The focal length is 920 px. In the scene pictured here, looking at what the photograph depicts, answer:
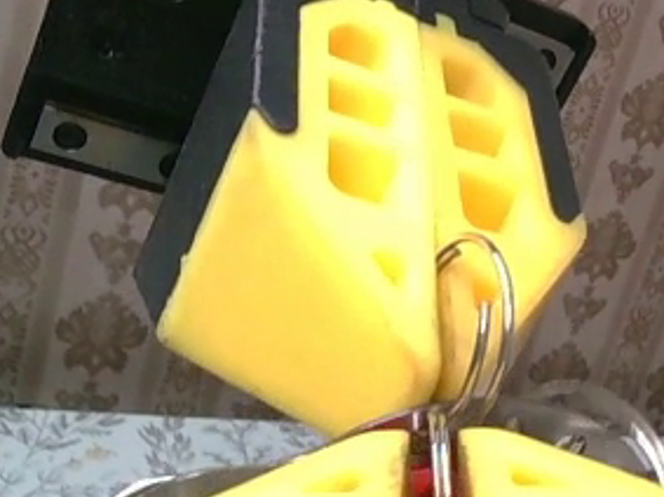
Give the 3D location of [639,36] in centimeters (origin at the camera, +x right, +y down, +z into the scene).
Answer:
(26.5, -18.2, 75.5)

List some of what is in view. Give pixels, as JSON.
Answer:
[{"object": "ring wire", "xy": [489, 312]}, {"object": "red-headed key", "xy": [425, 486]}]

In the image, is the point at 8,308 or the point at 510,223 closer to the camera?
the point at 510,223

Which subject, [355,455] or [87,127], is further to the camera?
[87,127]

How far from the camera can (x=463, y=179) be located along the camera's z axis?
124 millimetres

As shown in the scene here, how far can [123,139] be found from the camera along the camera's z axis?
173mm

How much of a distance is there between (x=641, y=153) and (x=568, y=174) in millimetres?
723

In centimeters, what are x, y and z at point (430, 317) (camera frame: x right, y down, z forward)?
(1.1, 0.8, 10.4)

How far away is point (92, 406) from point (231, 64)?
0.687 meters

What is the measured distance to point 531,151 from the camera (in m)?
0.132

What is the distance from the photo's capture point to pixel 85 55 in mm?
158

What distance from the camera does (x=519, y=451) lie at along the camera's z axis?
0.279 ft

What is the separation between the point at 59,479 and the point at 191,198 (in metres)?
0.537

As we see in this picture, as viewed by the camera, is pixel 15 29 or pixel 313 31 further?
pixel 15 29

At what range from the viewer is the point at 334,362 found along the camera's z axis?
0.107 meters

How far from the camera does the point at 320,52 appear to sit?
0.401 feet

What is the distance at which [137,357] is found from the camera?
0.766 m

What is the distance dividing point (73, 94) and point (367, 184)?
0.070 m
